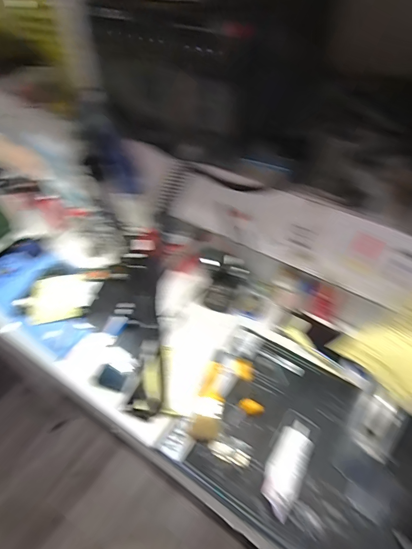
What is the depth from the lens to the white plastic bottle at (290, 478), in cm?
66.2
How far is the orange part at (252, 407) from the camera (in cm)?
73.4
